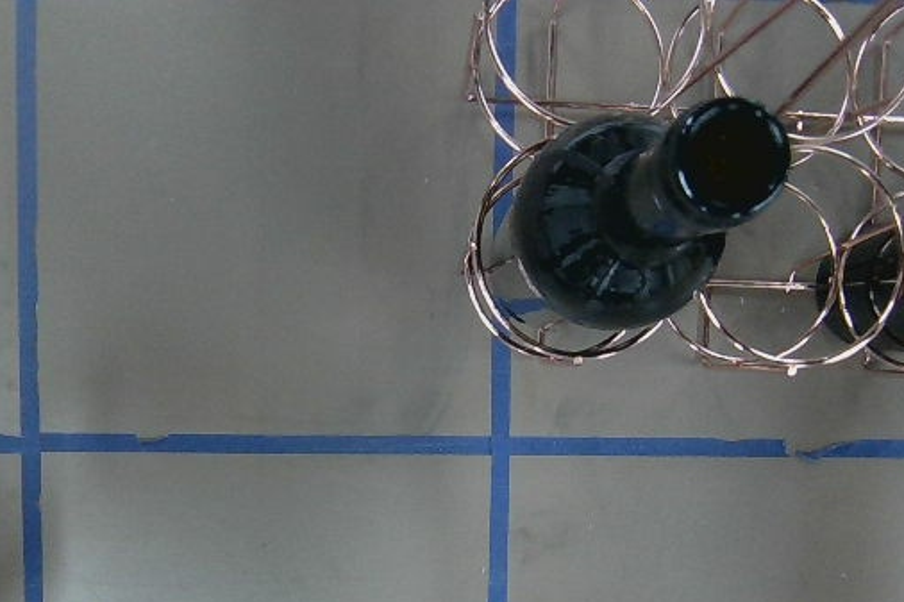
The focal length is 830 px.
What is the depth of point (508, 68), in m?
0.42
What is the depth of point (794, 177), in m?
0.43
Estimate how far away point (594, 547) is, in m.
0.44
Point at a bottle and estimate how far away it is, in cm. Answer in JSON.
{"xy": [626, 204], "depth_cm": 22.2}
